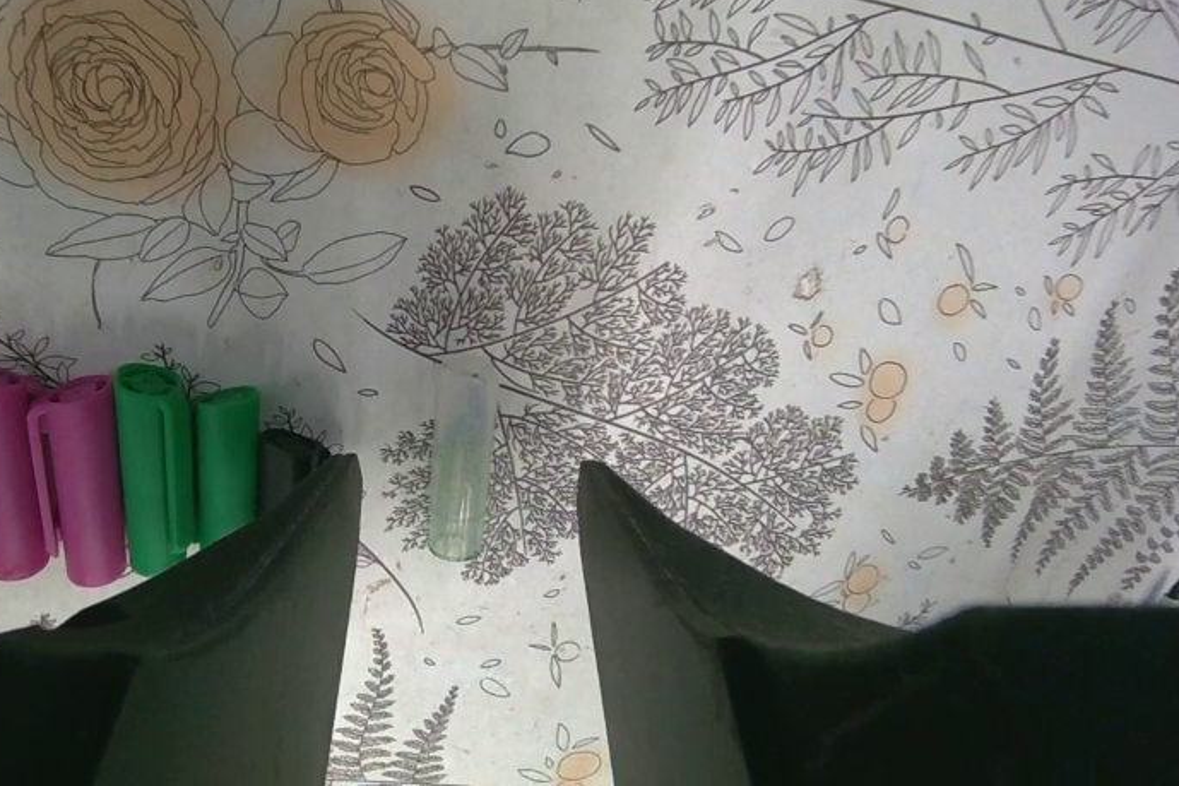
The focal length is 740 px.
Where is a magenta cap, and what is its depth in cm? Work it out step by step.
Position in the image: (71, 416)
Edges: (38, 486), (120, 478)
Apparent size = √((120 - 38)² + (486 - 478)²) = 82 px
True size ≈ 1.5 cm
Distance = focal length · true size / apparent size = 740 · 1.5 / 82 = 13.5 cm
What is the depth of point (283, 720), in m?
0.087
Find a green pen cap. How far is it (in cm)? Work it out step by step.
Position in the image: (156, 416)
Edges: (122, 471), (192, 466)
Apparent size = √((192 - 122)² + (471 - 466)²) = 70 px
True size ≈ 1.3 cm
Distance = focal length · true size / apparent size = 740 · 1.3 / 70 = 13.7 cm
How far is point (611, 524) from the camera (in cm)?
10.8
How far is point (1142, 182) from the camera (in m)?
0.175
